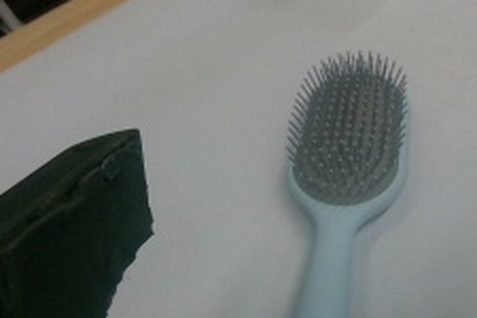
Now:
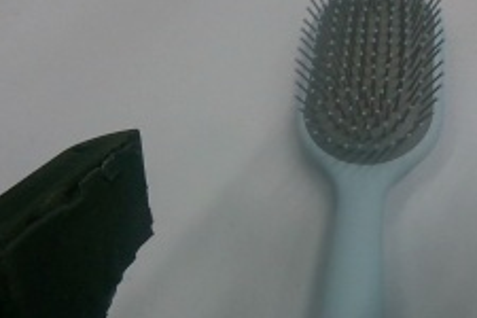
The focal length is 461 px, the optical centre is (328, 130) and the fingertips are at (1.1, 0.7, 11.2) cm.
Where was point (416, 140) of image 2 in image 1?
[383, 184]
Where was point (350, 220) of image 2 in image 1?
[324, 246]
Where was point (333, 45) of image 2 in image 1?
[319, 110]
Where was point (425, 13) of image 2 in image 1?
[393, 91]
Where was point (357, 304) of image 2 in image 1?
out of view
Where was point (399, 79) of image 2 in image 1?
[370, 136]
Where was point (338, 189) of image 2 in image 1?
[316, 224]
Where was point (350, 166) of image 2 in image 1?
[328, 206]
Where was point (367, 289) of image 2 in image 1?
[336, 307]
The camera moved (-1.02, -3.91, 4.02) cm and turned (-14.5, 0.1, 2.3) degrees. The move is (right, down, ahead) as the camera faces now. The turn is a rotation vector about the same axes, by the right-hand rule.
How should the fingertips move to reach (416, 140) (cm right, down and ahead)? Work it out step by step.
Match in image 1: (383, 184)
Lens distortion: small
Corrected for the turn = (383, 184) rotated by (14.5, -0.1, -2.3) degrees = (382, 64)
Parallax in y = 64 - 140 = -76 px
Pixels from centre = 64 - 130 = -66 px
Depth = (focal length * move down - pixels from centre * move ahead) / parallax = (461 * (-3.91) - (-66) * 4.02) / (-76) = (-1802.51 - (-265.32)) / (-76) = -1537.19 / (-76) = 20.2 cm
Right of the camera = (x - centre x) * depth / focal length = (416 - 328) * 20.2 / 461 = 3.9 cm
Down from the camera = (y - centre y) * depth / focal length = (140 - 130) * 20.2 / 461 = 0.4 cm
Offset = (right, down, depth) - fingertips = (3.9, 0.4, 20.2) - (1.1, 0.7, 11.2) = (2.8, -0.3, 9.0) cm
Is that point where the fingertips would close? no
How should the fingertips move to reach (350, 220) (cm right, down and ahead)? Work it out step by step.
Match in image 1: (324, 246)
Lens distortion: small
Corrected for the turn = (324, 246) rotated by (14.5, -0.1, -2.3) degrees = (326, 127)
Parallax in y = 127 - 220 = -93 px
Pixels from centre = 127 - 130 = -3 px
Depth = (focal length * move down - pixels from centre * move ahead) / parallax = (461 * (-3.91) - (-3) * 4.02) / (-93) = (-1802.51 - (-12.06)) / (-93) = -1790.45 / (-93) = 19.3 cm
Right of the camera = (x - centre x) * depth / focal length = (350 - 328) * 19.3 / 461 = 0.9 cm
Down from the camera = (y - centre y) * depth / focal length = (220 - 130) * 19.3 / 461 = 3.8 cm
Offset = (right, down, depth) - fingertips = (0.9, 3.8, 19.3) - (1.1, 0.7, 11.2) = (-0.2, 3.1, 8.1) cm
Is that point where the fingertips would close? no
